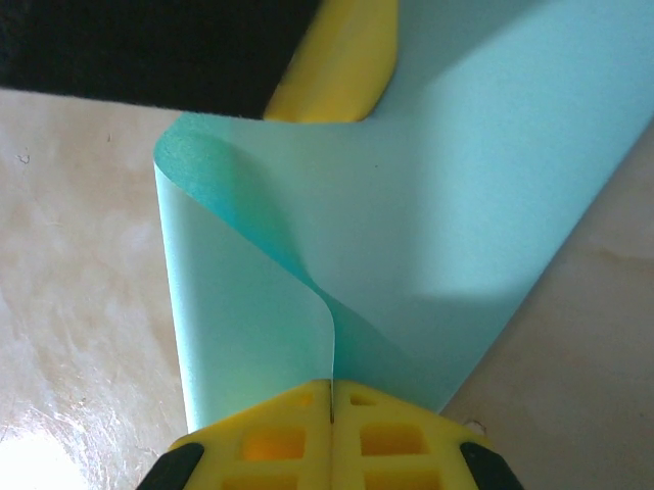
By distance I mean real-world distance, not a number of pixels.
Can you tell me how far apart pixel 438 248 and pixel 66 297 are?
128mm

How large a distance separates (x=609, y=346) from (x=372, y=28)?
0.233 ft

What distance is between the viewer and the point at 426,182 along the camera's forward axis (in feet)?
0.29

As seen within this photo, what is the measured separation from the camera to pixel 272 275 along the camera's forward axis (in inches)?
3.96

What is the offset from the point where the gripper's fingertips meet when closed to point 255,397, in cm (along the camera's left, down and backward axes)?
(1.9, 0.2, -0.8)

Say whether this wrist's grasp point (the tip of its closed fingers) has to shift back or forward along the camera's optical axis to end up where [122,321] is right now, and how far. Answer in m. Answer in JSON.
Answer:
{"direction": "forward", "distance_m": 0.034}

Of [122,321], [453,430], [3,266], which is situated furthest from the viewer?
[3,266]

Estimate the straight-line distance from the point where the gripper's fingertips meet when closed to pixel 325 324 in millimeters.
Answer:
18

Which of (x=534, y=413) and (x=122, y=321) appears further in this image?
(x=122, y=321)

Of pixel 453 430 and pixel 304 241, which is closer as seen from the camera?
pixel 453 430

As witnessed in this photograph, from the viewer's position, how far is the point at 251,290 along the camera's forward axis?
0.337 feet

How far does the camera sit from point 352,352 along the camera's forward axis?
3.64 inches

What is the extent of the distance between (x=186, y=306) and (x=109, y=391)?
4.6 cm

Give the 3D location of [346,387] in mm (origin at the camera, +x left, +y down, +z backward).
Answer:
(-4, 29, -85)

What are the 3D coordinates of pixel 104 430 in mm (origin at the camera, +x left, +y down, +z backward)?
(72, 59, -129)

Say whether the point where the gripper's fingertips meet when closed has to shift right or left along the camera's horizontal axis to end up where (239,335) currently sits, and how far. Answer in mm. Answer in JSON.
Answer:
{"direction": "left", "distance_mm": 23}

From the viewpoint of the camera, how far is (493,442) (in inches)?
3.18

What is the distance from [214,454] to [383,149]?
69mm

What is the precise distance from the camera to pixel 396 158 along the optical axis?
0.09 metres

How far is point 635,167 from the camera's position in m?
0.07

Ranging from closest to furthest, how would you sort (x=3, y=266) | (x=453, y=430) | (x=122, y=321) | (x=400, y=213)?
(x=453, y=430)
(x=400, y=213)
(x=122, y=321)
(x=3, y=266)

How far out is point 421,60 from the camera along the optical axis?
3.54 inches

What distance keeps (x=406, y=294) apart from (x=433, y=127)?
0.04m

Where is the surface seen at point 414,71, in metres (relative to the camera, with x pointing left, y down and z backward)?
(-0.020, -0.040, -0.090)

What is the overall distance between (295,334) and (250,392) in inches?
0.80

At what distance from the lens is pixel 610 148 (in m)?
0.07
